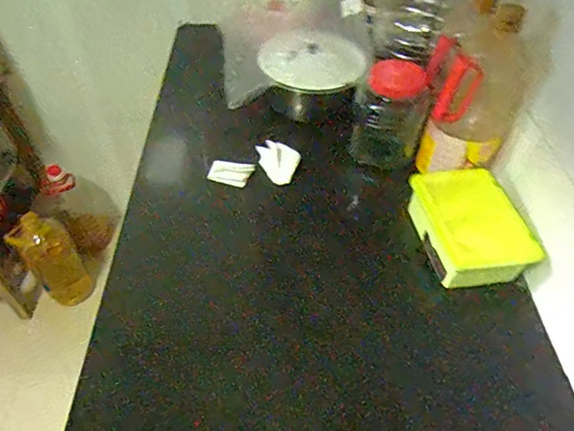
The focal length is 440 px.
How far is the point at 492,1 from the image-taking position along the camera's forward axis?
0.654m

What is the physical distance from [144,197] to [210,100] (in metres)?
0.240

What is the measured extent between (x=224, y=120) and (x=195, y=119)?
6.8 centimetres

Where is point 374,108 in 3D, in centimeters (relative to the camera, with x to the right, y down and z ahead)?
(14.0, -17.2, 72.1)

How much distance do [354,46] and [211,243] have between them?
49.7 centimetres

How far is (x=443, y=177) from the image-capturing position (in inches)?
26.48

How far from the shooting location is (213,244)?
0.672m

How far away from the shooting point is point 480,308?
609mm

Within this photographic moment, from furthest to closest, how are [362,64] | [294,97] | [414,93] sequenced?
[362,64] → [294,97] → [414,93]

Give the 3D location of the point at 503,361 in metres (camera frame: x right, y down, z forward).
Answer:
(0.263, 0.178, 0.558)

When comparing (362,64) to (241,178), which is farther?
(362,64)

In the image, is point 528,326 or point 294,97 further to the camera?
point 294,97

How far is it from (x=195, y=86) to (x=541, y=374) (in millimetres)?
626

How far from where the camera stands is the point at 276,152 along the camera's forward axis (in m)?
0.779

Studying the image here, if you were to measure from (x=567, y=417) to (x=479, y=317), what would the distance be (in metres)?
0.138

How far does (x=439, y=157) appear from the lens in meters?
0.700

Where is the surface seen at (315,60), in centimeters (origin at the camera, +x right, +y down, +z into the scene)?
(5.3, -29.2, 84.1)

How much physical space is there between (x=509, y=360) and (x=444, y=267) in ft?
0.449

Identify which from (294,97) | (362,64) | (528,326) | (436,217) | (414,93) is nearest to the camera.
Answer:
(528,326)

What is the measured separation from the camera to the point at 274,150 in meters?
0.779

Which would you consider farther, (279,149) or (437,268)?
(279,149)

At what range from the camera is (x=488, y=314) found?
60.4 cm

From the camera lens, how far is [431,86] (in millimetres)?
716
